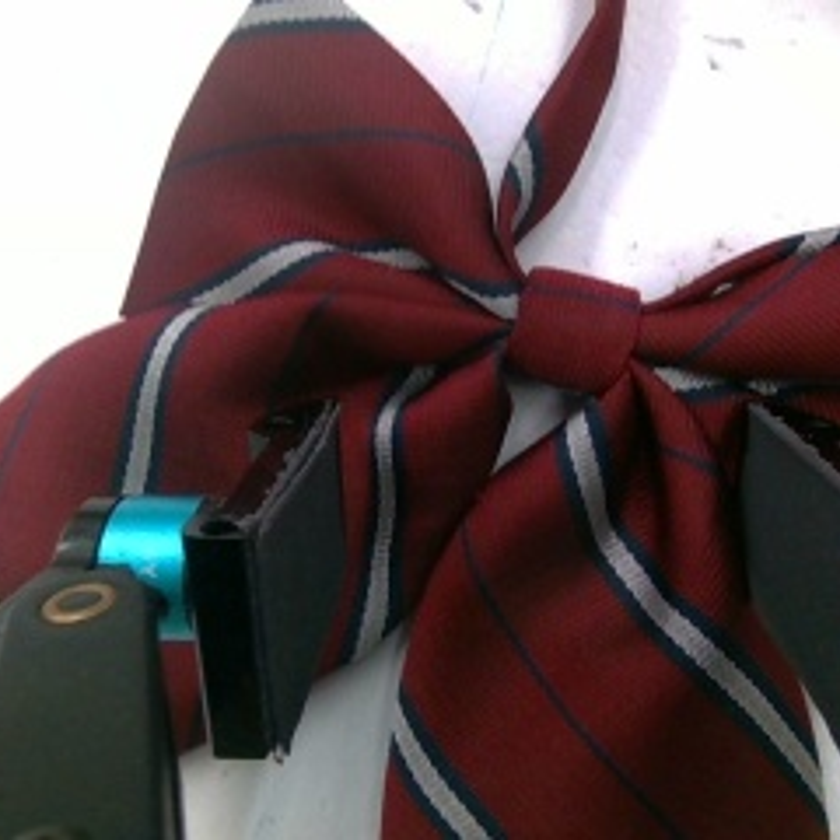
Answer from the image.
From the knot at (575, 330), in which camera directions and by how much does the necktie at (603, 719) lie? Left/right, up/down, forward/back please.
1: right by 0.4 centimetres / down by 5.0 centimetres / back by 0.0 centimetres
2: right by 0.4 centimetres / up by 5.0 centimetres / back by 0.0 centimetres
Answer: 1
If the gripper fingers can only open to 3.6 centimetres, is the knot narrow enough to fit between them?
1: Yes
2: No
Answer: 1
